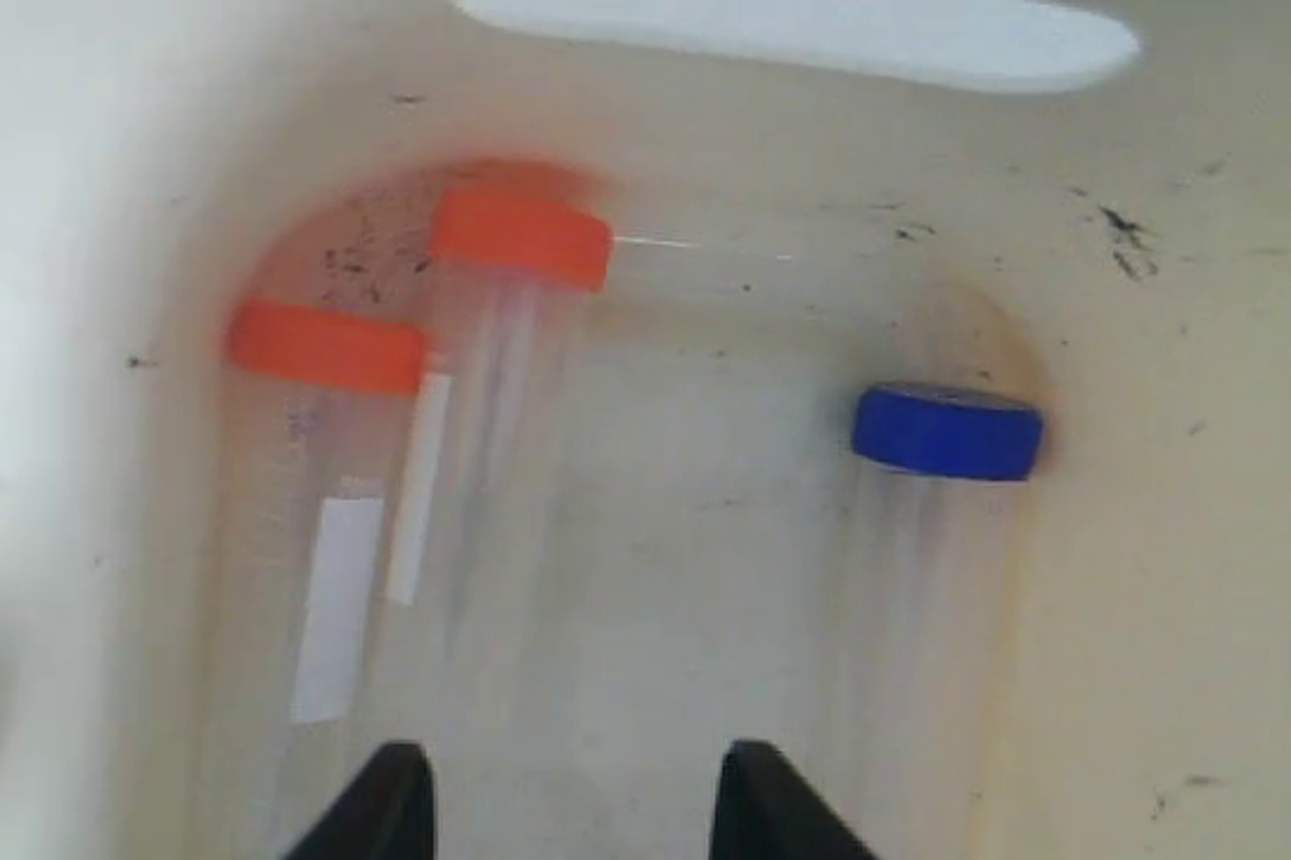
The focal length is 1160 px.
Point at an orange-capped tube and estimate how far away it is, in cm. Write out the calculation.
Pixel: (325, 342)
Edges: (216, 588), (372, 617)
Size in pixels = sqrt((372 - 216)**2 + (617 - 588)**2) = 159 px
Real size ~ 3.1 cm
Depth = focal length * real size / size in pixels = 1160 * 3.1 / 159 = 22.6 cm
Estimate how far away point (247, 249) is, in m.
0.205
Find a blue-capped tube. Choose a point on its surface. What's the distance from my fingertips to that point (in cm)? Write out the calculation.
Where the fingertips would meet: at (577, 828), depth ~ 12.0 cm
Blue-capped tube: at (951, 430), depth ~ 21.7 cm
Forward = object depth - fingertip depth = 21.7 - 12.0 = 9.7 cm
Right of the fingertips ~ 6.9 cm
Down from the fingertips ~ -4.8 cm
Total distance = sqrt(forward**2 + right**2 + down**2) = sqrt(9.7**2 + 6.9**2 + (-4.8)**2) = 12.8 cm
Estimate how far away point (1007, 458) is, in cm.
21.7
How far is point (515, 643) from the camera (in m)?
0.244
